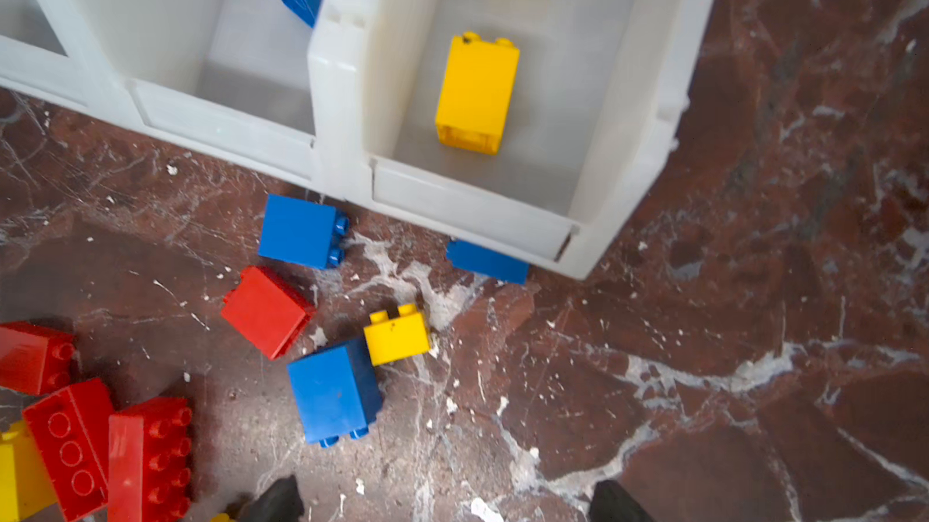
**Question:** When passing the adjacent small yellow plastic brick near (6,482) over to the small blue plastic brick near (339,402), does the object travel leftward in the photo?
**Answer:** no

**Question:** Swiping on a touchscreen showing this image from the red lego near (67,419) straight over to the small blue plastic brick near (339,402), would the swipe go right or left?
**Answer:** right

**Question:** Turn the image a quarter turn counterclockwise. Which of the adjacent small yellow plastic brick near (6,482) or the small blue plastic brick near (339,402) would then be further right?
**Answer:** the adjacent small yellow plastic brick

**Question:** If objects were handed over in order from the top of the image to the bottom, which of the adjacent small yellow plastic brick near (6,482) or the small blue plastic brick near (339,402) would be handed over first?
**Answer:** the small blue plastic brick

